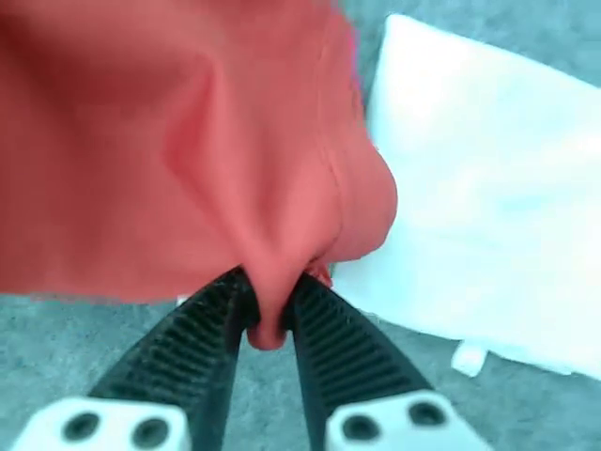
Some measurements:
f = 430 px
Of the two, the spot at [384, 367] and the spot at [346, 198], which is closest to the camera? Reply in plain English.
Looks like the spot at [384, 367].
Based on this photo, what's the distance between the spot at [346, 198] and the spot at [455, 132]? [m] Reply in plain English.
About 0.105 m, straight-line.
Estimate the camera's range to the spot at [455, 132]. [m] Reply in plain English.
0.208 m.
